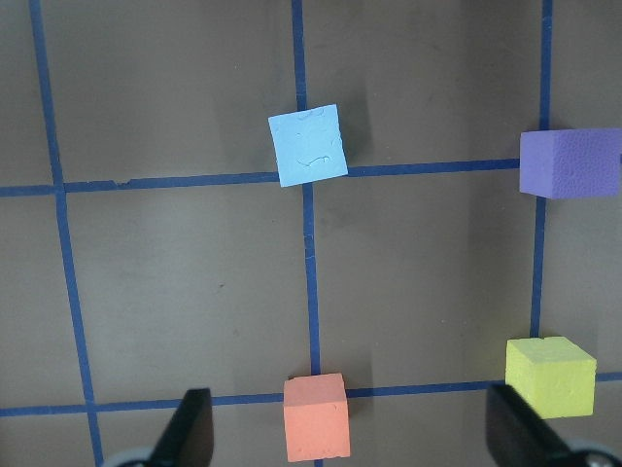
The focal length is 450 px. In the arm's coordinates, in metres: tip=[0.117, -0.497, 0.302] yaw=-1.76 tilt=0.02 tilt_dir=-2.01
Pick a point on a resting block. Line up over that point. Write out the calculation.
Resting block: pixel (549, 370)
Spot straight below the gripper: (318, 255)
Error right in the picture ≈ 0.216 m
Error up in the picture ≈ -0.108 m
Picture right, in the arm's axes = (cos(yaw), sin(yaw)) = (cos(-1.76), sin(-1.76)) = (-0.188, -0.982)
Picture up, in the arm's axes = (-sin(yaw), cos(yaw)) = (0.982, -0.188)
Move = error right × picture right + error up × picture up = 0.216 × (-0.188, -0.982) + (-0.108) × (0.982, -0.188) = (-0.147, -0.192) m
New position = tip + move = (0.117, -0.497) + (-0.147, -0.192) = (-0.030, -0.689) m
Length of the move = √((-0.147)² + (-0.192)²) = 0.242 m
Already lined up (within 0.02 m)? 0.242 ≥ 0.02, so no
